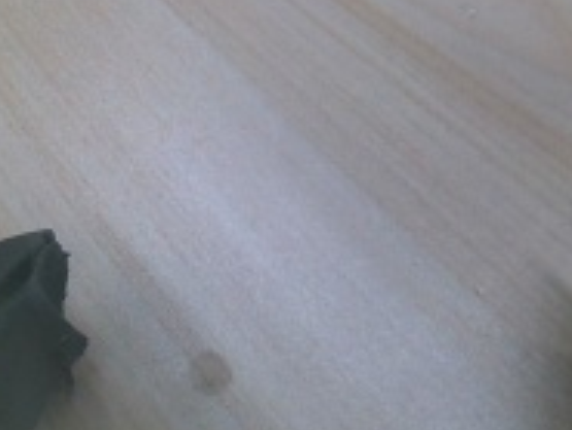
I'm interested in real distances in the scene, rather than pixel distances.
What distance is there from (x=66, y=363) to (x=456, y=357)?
2.31 inches

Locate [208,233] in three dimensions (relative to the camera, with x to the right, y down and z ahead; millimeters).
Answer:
(-13, 3, 111)

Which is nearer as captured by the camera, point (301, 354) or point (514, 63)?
point (301, 354)

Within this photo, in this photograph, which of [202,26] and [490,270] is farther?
[202,26]

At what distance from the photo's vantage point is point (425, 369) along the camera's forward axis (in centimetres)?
10.1

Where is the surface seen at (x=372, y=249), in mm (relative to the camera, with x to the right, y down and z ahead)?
(14, 6, 110)

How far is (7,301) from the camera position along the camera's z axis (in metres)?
0.07

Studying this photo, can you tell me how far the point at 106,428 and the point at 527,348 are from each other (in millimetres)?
64

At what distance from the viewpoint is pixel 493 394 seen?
0.326 feet

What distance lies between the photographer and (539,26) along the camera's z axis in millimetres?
132

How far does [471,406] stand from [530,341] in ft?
0.05

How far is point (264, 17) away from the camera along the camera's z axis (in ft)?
0.43

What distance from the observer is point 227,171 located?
116mm

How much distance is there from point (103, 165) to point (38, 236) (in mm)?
33

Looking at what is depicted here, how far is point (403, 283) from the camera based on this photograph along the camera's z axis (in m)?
0.11

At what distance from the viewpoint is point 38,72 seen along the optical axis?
12.7cm

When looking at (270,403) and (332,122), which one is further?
(332,122)

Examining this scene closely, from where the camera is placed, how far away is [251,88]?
0.12 meters

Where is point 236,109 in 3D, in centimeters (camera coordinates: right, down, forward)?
(-0.9, -1.9, 12.2)

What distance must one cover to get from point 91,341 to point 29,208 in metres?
0.03

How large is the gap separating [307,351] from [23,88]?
0.07 meters
